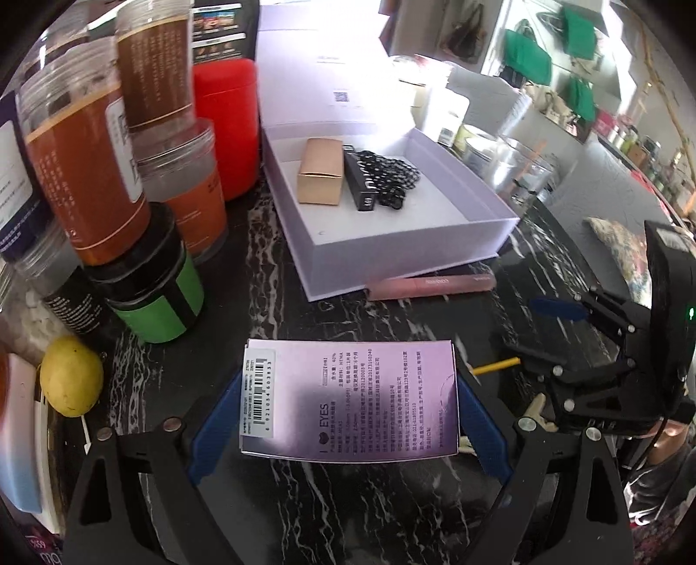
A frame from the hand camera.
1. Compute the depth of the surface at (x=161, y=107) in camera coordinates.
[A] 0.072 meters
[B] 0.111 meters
B
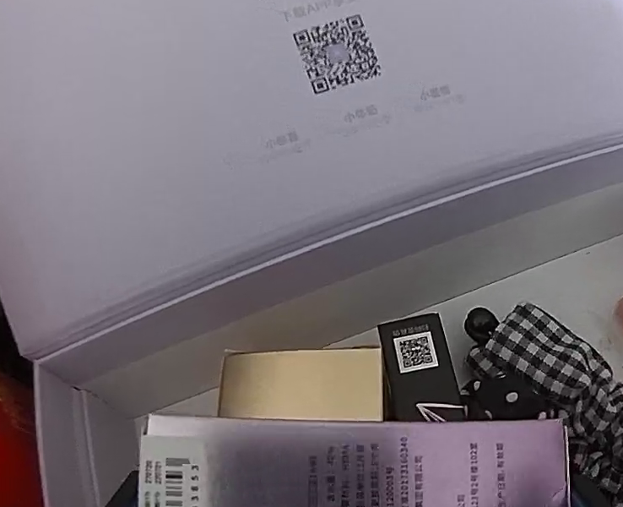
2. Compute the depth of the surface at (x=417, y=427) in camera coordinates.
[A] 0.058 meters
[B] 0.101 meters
B
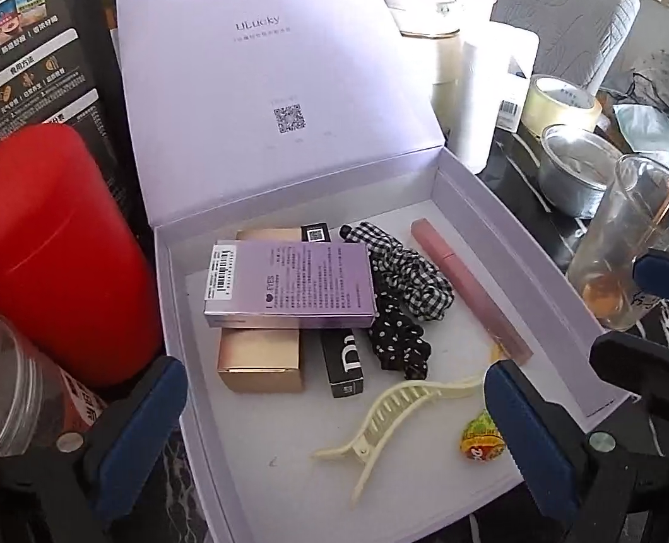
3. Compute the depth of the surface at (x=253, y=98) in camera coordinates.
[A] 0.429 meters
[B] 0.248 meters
B
